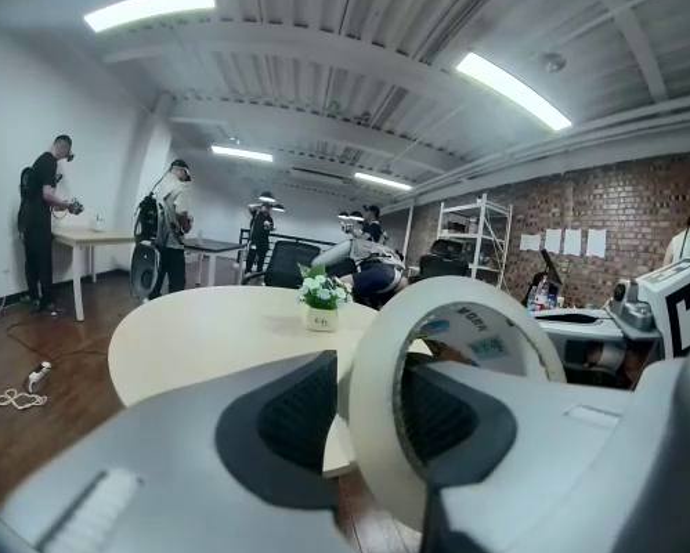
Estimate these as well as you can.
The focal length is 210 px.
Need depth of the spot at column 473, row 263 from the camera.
2.45 m
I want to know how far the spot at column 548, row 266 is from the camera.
1.15 m
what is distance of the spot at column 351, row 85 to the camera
1.88 m
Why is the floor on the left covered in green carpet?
It isn't green carpet; the floor there is dark brown and looks like wood.
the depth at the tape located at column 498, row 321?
0.10 m
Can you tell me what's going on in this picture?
A gripper holds a roll of tape near a round-edged pale table with a small pot of flowers, while several people stand or bend over in a workshop-like room with a brick wall.
